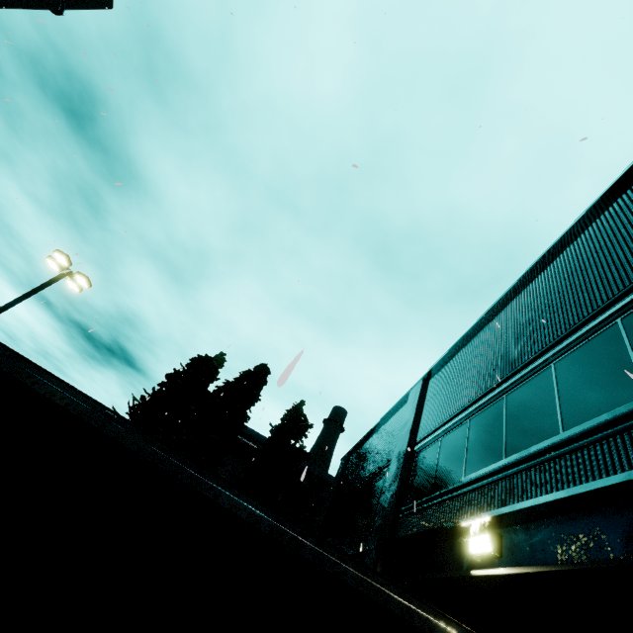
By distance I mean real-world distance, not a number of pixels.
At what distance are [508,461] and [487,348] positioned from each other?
10.6 feet

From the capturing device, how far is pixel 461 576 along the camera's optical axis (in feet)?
14.9

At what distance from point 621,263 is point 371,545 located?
769 cm

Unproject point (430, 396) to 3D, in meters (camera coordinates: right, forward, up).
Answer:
(3.45, 9.55, -2.40)

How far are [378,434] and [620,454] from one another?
10.5 meters

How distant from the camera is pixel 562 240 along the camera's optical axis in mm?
6305

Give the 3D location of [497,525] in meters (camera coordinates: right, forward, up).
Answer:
(2.49, 4.34, -2.87)

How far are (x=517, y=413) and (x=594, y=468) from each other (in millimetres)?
1989

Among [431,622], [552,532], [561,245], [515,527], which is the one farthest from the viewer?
[561,245]

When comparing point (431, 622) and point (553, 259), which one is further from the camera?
point (553, 259)

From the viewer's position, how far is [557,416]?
4.58m

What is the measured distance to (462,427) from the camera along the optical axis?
277 inches

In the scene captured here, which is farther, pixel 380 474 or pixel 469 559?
pixel 380 474

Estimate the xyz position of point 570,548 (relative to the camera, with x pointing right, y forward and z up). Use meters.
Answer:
(2.67, 3.33, -2.44)

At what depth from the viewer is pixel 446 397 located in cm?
839

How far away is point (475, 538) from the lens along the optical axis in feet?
14.6

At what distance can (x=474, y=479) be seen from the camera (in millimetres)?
5484

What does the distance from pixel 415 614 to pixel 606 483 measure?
2.18 m

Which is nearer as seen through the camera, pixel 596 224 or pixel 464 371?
pixel 596 224

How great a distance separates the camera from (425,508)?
6535 mm

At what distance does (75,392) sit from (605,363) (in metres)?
6.49

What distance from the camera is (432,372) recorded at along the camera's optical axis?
33.0ft

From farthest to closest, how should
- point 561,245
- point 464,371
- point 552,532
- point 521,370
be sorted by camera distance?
point 464,371 > point 561,245 > point 521,370 > point 552,532
